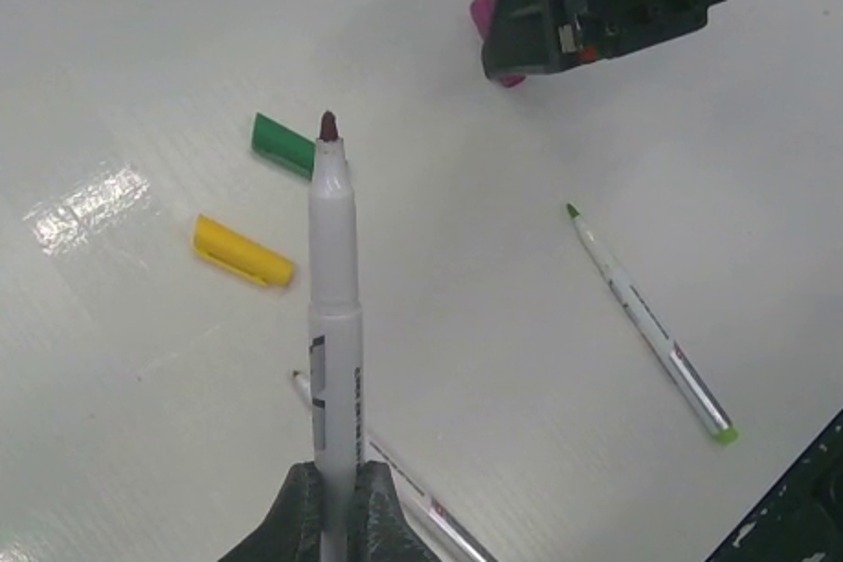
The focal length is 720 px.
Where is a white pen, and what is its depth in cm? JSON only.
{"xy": [665, 348], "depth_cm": 33.3}
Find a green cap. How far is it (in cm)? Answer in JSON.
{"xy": [274, 142], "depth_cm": 29.0}
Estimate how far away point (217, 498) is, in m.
0.27
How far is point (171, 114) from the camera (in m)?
0.29
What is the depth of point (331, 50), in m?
0.31
